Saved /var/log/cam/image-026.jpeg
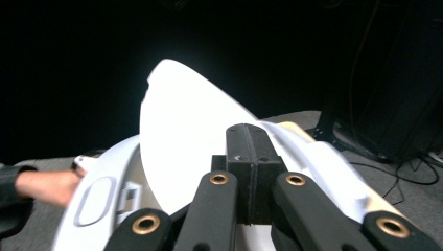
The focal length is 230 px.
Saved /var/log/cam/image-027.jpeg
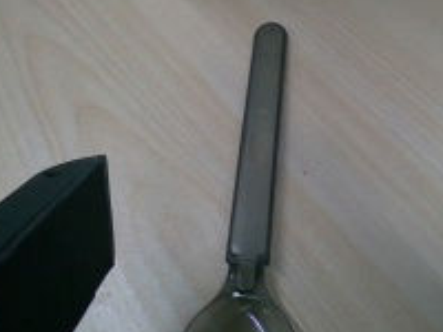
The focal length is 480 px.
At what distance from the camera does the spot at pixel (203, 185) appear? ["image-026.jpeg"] 69 millimeters
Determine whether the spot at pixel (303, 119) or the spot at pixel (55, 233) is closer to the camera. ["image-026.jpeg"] the spot at pixel (55, 233)
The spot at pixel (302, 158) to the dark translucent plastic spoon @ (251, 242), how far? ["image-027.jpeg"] 31 millimeters
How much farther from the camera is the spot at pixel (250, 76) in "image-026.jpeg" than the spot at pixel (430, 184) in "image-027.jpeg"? 1148 millimeters
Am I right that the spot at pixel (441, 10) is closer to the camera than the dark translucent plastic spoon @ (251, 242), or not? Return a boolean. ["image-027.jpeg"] false
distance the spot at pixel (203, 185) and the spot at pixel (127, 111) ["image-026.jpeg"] 1170 millimeters
